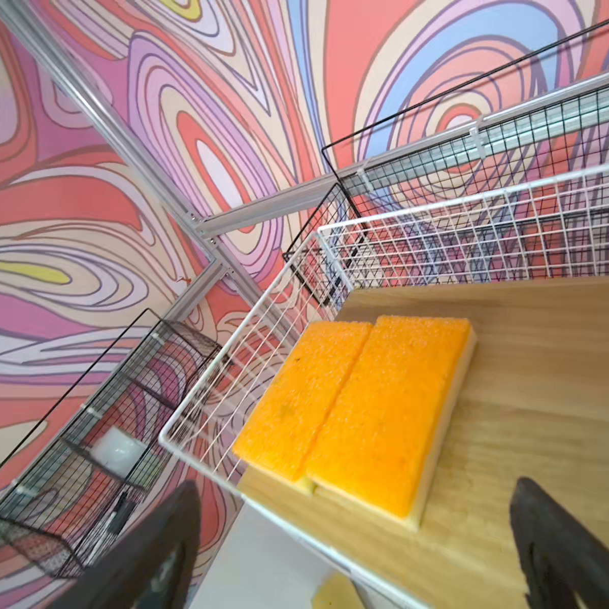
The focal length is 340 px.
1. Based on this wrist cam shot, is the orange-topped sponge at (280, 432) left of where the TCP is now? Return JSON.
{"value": true}
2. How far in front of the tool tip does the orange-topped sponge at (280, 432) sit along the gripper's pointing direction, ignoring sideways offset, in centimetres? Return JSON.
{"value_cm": 10.6}
